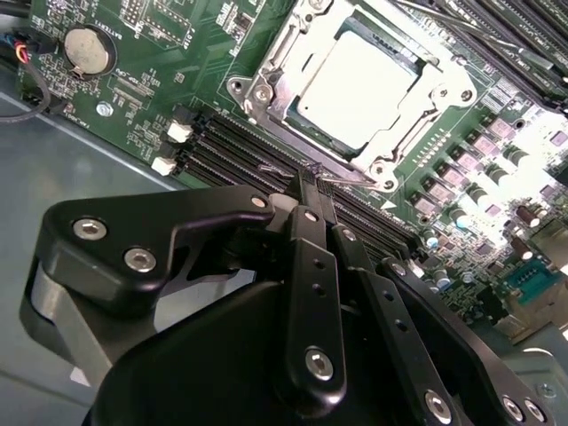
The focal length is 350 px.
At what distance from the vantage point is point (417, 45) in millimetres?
154

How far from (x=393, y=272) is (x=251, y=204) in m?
0.052

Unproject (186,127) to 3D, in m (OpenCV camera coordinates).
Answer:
(-0.045, -0.039, 0.165)

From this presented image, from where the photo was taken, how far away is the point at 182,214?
0.091 m

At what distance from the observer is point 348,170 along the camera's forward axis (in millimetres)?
186

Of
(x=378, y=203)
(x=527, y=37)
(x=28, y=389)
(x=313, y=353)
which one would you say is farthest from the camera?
(x=28, y=389)

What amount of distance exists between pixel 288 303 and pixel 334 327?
0.011 meters

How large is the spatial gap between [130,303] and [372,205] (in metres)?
0.153

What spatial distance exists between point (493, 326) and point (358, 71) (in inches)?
6.51

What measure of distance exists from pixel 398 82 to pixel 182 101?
0.104 m

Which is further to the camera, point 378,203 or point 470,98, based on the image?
point 378,203

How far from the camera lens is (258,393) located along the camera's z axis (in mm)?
63

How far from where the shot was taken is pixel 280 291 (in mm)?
89

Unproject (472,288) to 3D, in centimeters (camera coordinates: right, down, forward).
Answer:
(12.1, 5.0, 22.3)

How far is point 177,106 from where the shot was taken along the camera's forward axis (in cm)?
16.5

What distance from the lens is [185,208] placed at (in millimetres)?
94

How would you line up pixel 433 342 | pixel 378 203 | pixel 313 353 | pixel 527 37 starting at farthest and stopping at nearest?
pixel 378 203
pixel 527 37
pixel 433 342
pixel 313 353

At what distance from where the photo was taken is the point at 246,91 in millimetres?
169

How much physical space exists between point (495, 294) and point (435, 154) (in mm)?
101

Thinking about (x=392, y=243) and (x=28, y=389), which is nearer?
(x=392, y=243)

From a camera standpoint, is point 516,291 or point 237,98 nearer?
point 237,98

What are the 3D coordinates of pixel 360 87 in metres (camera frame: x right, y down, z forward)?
(0.035, -0.056, 0.159)

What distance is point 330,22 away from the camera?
0.483 feet
